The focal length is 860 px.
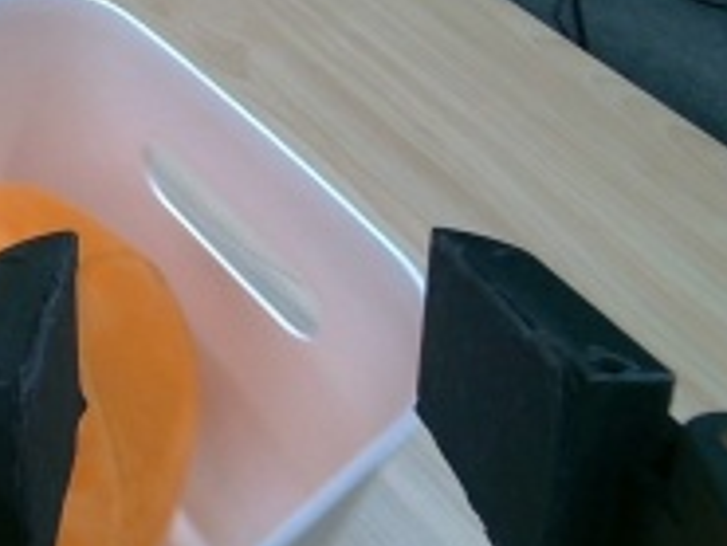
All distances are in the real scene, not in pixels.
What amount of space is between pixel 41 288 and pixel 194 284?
0.20 metres

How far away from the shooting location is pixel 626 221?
1.480 feet

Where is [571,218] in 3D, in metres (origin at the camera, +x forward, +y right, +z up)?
(0.444, 0.097, 0.027)

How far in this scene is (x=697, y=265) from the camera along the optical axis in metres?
0.44

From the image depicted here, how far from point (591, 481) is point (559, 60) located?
469mm

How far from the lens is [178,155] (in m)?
0.26

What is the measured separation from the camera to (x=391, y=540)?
1.068 feet

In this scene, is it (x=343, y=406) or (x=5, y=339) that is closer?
(x=5, y=339)

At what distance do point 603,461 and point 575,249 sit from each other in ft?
1.19

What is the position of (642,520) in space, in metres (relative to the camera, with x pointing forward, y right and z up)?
(0.079, 0.023, -0.021)

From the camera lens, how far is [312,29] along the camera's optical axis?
19.25 inches

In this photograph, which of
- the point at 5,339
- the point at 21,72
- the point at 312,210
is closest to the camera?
the point at 5,339

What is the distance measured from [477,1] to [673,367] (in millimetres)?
252

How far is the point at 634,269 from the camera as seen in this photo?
17.06 inches

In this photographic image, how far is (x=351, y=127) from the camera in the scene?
1.470 feet

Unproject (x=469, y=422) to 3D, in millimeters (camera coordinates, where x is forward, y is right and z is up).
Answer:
(93, 10, -15)

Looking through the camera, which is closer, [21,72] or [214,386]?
[21,72]

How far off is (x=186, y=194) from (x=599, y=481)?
0.20 meters

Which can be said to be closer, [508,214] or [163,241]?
[163,241]

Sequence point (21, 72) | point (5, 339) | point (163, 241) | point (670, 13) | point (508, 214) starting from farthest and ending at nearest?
point (670, 13) → point (508, 214) → point (163, 241) → point (21, 72) → point (5, 339)

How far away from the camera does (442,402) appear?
10.0 centimetres

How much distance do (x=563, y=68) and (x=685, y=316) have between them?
0.17 metres

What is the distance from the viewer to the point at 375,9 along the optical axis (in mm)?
512
